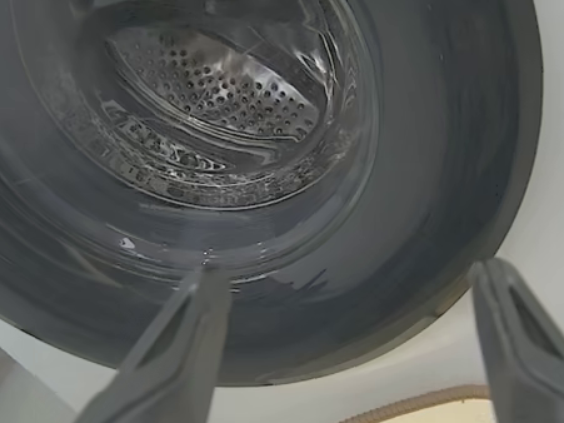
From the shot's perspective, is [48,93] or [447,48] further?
[48,93]

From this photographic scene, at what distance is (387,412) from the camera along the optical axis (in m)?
0.531

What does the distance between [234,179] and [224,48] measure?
10.6 cm

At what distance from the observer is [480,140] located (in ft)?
1.138

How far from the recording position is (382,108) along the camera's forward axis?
367 millimetres

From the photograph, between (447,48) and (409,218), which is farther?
(409,218)

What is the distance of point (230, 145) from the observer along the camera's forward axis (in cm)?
47.8

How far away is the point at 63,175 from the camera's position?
0.480 metres

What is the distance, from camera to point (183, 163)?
489 mm

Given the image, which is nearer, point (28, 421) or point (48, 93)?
point (48, 93)

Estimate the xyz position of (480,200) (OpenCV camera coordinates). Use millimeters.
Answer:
(121, -6, 369)

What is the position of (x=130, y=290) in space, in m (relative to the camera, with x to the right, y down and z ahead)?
(-0.116, 0.061, 0.498)

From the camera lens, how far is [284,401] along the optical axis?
22.42 inches

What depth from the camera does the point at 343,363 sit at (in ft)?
1.584

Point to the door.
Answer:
[155, 64]

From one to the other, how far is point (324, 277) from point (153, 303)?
0.138m

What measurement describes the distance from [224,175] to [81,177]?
10.5cm

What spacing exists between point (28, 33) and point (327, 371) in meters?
0.323
